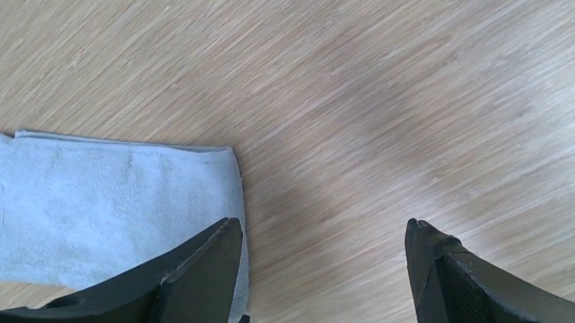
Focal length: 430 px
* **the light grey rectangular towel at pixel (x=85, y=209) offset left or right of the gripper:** Left by 217mm.
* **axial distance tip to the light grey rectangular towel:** 137mm.
